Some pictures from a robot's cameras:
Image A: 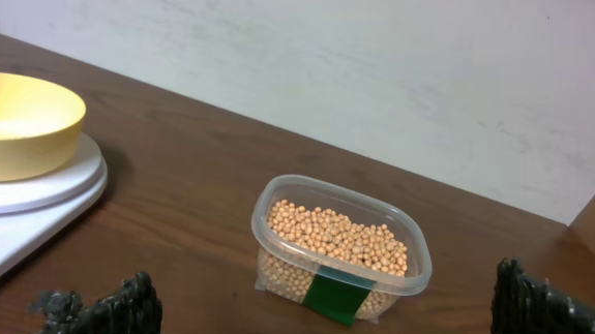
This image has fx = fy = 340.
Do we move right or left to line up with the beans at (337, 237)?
Right
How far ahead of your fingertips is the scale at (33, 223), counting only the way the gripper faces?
Roughly 147 mm
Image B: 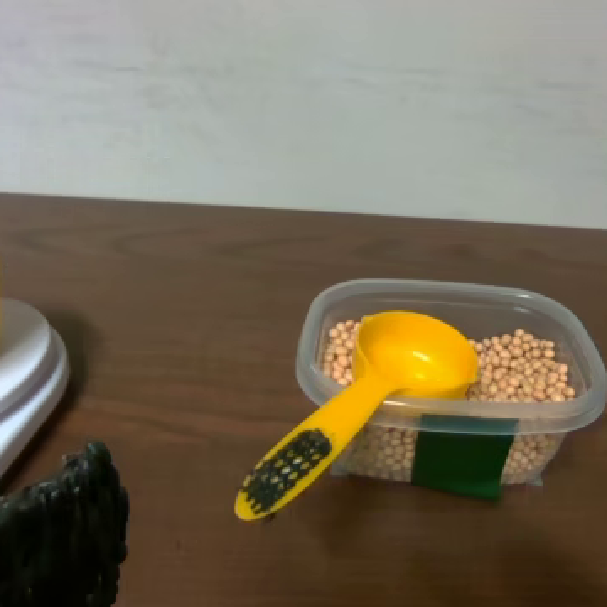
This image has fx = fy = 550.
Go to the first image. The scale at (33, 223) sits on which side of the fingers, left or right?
Left
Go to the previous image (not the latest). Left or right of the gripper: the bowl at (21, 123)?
Left
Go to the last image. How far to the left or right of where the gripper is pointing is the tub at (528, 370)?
84 mm to the right
